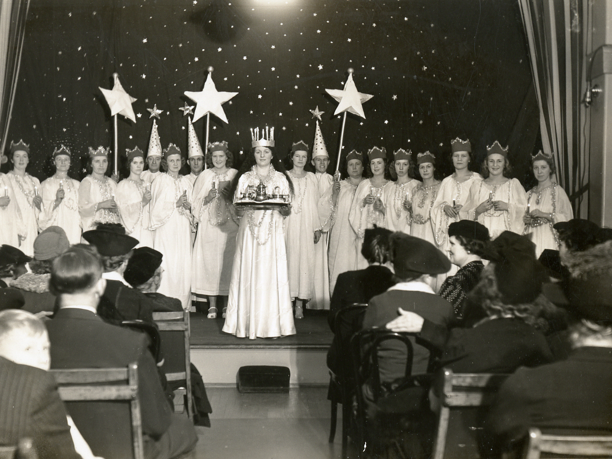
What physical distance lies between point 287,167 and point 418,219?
1.88 metres

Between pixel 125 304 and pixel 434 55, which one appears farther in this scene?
pixel 434 55

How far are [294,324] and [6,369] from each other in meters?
4.00

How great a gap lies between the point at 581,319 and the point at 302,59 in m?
6.25

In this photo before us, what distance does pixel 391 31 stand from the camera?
7.49 m

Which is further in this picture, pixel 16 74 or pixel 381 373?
pixel 16 74

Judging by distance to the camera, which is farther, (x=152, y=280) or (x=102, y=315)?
(x=152, y=280)

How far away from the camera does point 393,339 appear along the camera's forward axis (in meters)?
2.57

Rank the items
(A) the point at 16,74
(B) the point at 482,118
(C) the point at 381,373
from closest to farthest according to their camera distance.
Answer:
(C) the point at 381,373
(A) the point at 16,74
(B) the point at 482,118

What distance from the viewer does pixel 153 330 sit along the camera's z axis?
9.25 feet

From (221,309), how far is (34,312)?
3.62m

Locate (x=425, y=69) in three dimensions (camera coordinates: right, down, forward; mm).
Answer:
(1531, -2048, 7500)

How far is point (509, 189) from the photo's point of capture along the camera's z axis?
6357 mm

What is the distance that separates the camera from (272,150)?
5632mm

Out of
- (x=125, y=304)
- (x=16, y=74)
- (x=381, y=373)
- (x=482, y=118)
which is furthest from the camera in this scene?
(x=482, y=118)

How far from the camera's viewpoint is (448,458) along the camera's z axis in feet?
7.20

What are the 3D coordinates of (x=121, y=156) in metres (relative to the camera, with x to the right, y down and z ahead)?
(-2.35, -0.93, 7.47)

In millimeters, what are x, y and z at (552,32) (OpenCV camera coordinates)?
(2537, -2022, 6021)

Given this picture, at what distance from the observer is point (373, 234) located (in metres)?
3.34

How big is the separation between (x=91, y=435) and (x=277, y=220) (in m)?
3.37

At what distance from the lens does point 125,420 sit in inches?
82.7

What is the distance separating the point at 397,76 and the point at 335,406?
5137 millimetres

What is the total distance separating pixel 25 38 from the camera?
6247 mm
